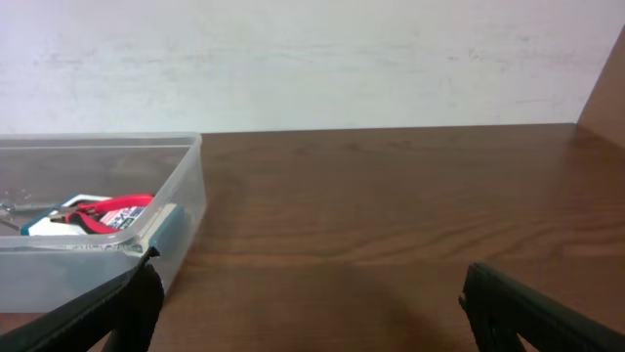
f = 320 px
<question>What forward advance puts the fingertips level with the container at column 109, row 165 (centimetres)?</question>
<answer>29.9</answer>
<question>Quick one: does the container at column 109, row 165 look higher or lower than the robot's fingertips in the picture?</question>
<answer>higher</answer>
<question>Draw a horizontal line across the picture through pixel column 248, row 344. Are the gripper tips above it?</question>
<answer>yes</answer>
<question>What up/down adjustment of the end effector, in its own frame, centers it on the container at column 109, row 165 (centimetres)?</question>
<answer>8.6 down</answer>
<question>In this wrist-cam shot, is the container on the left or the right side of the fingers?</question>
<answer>left</answer>
